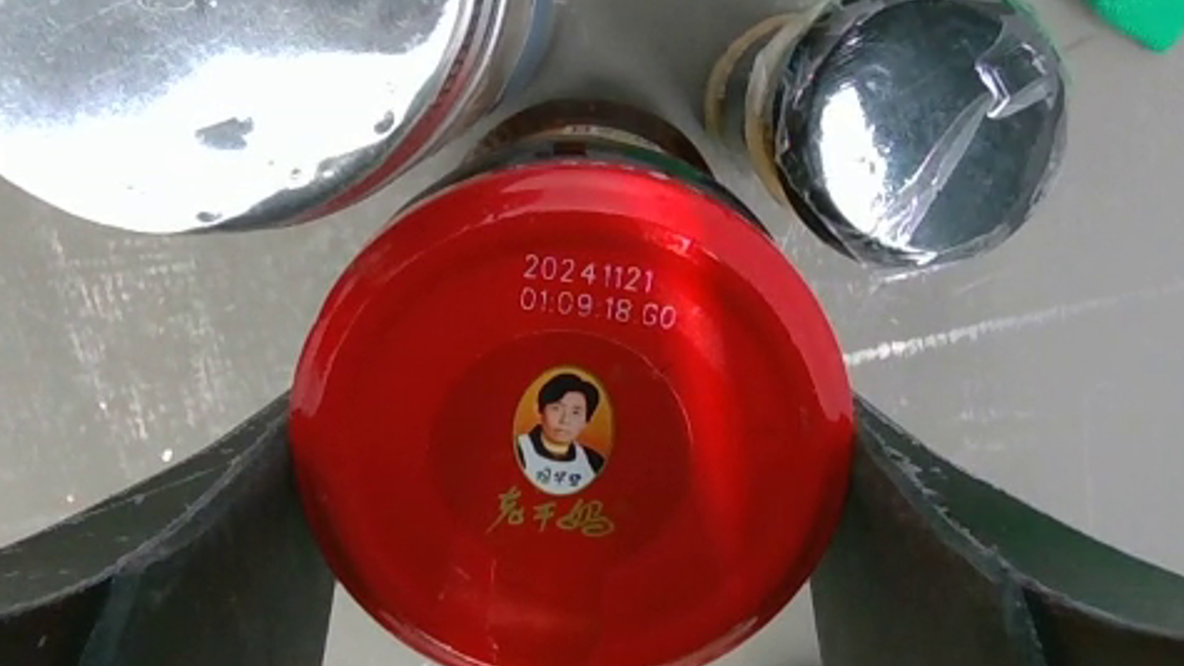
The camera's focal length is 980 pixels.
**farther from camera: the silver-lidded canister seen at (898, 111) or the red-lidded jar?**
silver-lidded canister

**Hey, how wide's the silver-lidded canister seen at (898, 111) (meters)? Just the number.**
0.040

